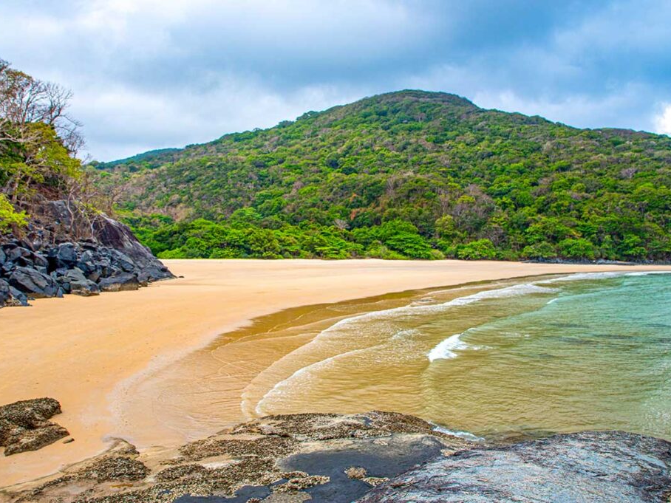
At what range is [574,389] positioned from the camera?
272 inches

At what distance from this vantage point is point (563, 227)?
50.2 m

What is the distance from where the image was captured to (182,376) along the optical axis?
22.3ft

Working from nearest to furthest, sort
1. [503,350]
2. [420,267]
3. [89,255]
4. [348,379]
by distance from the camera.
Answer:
[348,379], [503,350], [89,255], [420,267]

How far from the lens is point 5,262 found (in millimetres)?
13063

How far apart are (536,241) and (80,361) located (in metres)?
51.3

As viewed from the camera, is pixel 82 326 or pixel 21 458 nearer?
pixel 21 458

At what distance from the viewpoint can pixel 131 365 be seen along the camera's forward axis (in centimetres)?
714

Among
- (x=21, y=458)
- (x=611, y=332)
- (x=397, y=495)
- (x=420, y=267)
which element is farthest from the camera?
(x=420, y=267)

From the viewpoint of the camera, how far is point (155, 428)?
4.79 metres

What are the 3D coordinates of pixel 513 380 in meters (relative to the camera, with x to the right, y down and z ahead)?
(2.92, 2.12, 7.24)

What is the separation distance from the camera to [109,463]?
3740 mm

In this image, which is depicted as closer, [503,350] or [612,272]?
[503,350]

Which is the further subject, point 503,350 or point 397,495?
point 503,350

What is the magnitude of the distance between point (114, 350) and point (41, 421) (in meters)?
3.44

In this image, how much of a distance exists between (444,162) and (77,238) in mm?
62156

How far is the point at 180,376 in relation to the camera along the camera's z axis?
6800mm

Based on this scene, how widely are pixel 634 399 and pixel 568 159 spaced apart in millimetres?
71722

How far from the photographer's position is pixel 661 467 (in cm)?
330

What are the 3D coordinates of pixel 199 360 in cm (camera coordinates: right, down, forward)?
(-242, 195, 772)

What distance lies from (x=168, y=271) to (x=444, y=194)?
144 ft

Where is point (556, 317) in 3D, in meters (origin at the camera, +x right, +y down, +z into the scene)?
(6.75, 2.03, 13.53)

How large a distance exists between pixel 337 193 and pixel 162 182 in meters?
33.8
